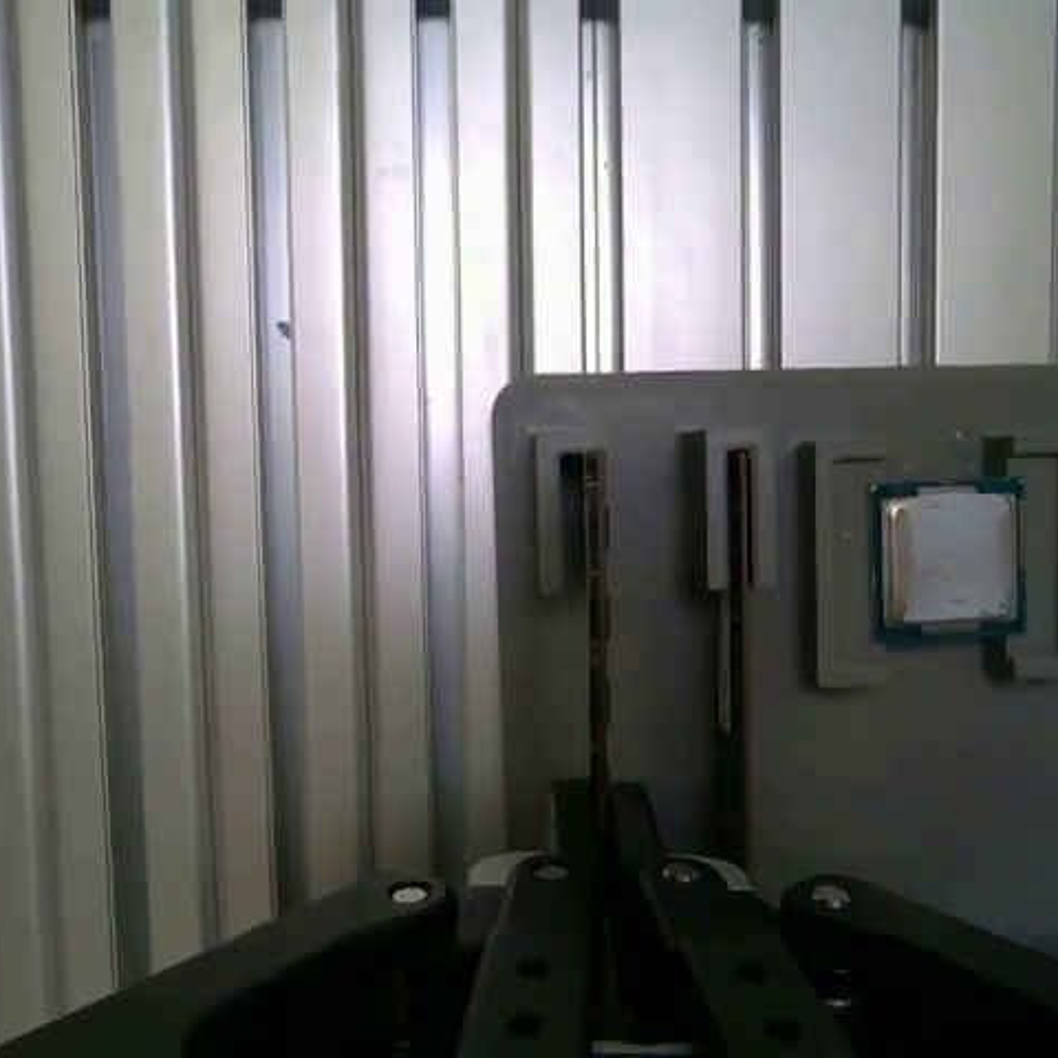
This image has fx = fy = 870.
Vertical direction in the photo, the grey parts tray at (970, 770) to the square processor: up.
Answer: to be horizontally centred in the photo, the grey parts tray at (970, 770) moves left.
